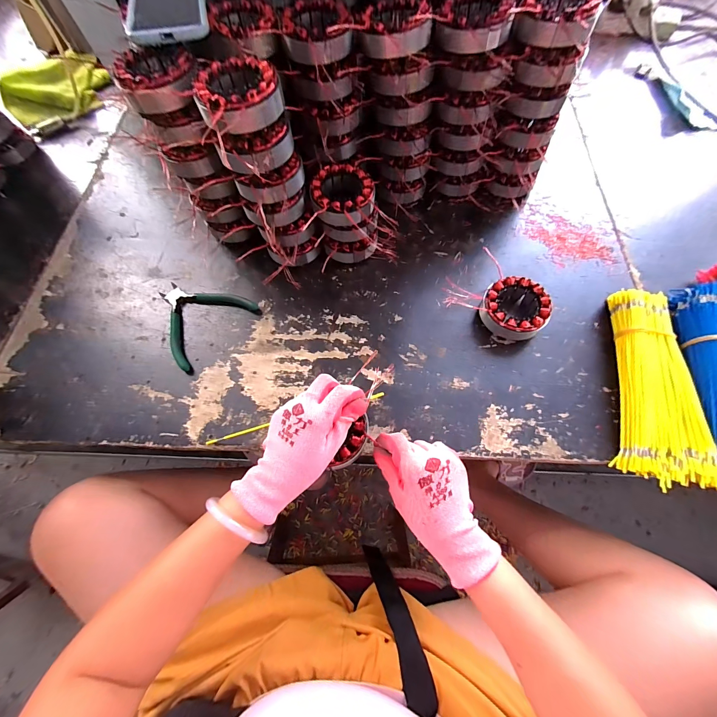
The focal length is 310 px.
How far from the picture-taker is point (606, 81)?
664 mm

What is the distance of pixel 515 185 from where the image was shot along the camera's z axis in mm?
508

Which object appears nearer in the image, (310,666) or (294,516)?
(310,666)

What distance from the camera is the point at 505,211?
53.0 cm

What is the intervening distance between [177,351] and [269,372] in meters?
0.14

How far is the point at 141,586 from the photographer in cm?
27.1

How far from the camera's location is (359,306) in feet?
1.54

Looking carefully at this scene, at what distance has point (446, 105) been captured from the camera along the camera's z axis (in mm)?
437

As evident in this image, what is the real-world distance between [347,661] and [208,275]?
53.6 centimetres

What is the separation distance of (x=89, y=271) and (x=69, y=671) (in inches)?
20.08

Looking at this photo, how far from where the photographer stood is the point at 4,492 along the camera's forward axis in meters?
0.92

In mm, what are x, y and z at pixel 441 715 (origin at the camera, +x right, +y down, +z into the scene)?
(82, 350, 304)

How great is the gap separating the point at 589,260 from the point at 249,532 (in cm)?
58.9

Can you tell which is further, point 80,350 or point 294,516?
point 294,516

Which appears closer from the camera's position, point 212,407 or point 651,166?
point 212,407

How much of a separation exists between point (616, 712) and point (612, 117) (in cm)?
92.9

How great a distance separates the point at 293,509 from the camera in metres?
0.86

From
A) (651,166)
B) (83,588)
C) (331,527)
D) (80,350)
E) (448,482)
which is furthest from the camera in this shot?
(331,527)

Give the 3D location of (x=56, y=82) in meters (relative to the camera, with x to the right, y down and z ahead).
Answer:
(-0.630, -0.576, 0.647)

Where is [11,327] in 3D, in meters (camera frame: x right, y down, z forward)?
(-0.520, -0.047, 0.465)

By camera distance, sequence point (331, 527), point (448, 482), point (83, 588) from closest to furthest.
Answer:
point (448, 482), point (83, 588), point (331, 527)

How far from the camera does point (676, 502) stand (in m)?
0.82

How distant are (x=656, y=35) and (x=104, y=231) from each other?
1168 mm
